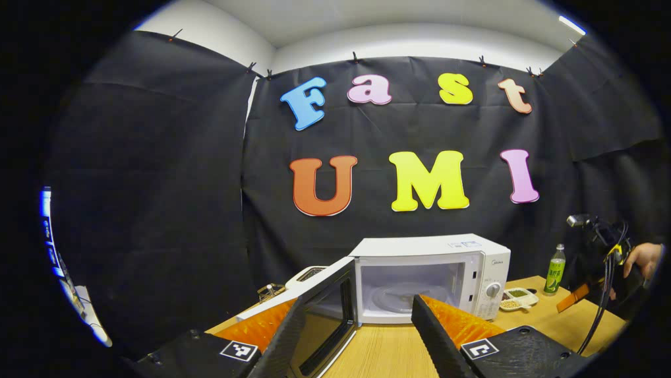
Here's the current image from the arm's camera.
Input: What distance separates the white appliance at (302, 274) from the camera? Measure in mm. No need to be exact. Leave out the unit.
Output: 535
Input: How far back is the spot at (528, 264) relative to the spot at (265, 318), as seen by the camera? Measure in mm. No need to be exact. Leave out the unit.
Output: 472
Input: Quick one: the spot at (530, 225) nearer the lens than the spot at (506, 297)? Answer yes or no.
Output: No
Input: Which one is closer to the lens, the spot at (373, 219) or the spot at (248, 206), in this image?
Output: spot at (373, 219)
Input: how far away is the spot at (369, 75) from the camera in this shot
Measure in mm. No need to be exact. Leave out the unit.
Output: 965
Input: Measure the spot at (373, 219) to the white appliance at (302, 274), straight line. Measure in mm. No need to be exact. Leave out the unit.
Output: 414
